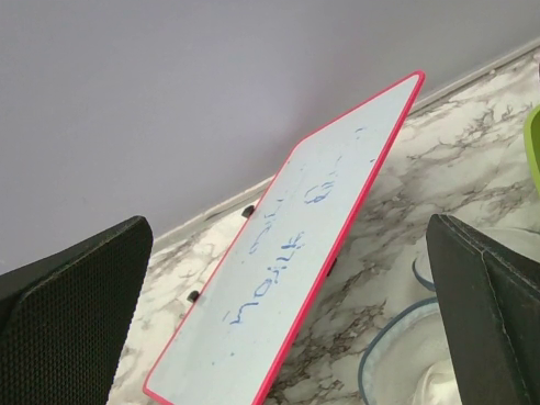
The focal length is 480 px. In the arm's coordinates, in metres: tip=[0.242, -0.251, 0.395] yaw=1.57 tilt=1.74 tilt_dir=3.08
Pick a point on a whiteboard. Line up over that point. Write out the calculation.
Whiteboard: at (215, 370)
Where the gripper would land: below the image
Offset right in the image ≈ -0.186 m
Offset up in the image ≈ 0.112 m
Image right, in the arm's axes = (cos(yaw), sin(yaw)) = (cos(1.57), sin(1.57)) = (0.001, 1.000)
Image up, in the arm's axes = (-sin(yaw), cos(yaw)) = (-1.000, 0.001)
Move = offset right × image right + offset up × image up = -0.186 × (0.001, 1.000) + 0.112 × (-1.000, 0.001) = (-0.112, -0.186) m
Target = tip + move = (0.242, -0.251) + (-0.112, -0.186) = (0.130, -0.437) m
Distance to move = √((-0.112)² + (-0.186)²) = 0.217 m
Lined up before the move (within 0.02 m)? 0.217 ≥ 0.02, so no
